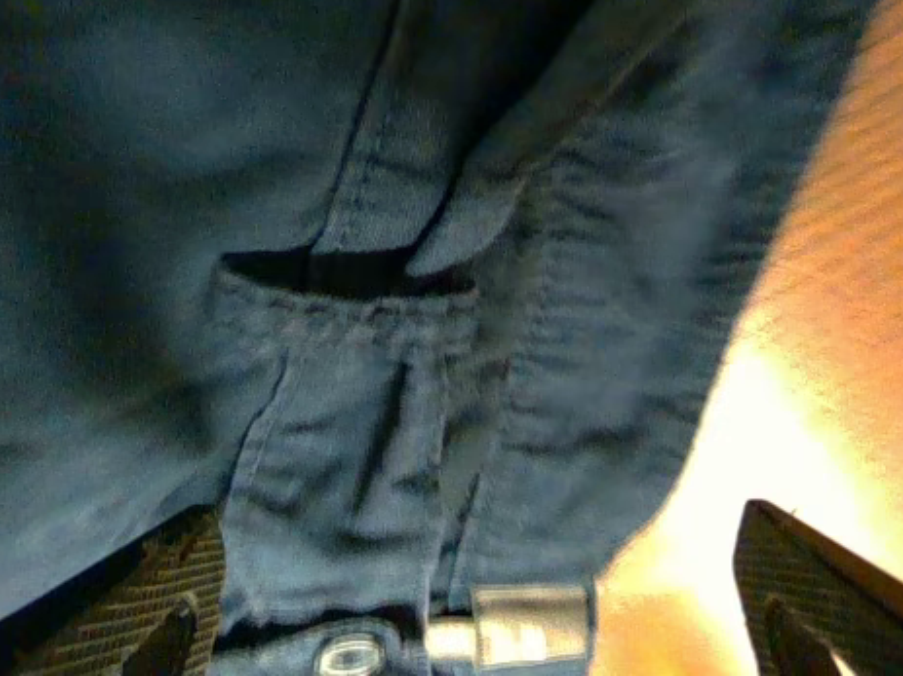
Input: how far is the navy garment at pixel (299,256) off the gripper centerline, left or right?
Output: 0.030 m left
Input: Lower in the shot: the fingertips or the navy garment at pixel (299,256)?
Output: The fingertips
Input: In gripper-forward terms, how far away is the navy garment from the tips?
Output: About 0.030 m
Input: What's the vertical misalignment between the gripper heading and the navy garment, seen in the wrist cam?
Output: 0.037 m up
